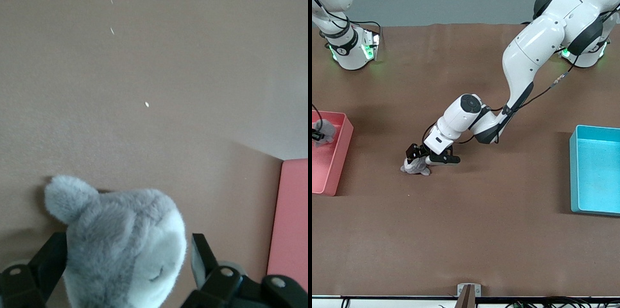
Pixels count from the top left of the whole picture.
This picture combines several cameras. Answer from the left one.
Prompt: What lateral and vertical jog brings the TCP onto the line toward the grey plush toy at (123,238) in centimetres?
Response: 0.1 centimeters to the left; 1.9 centimeters up.

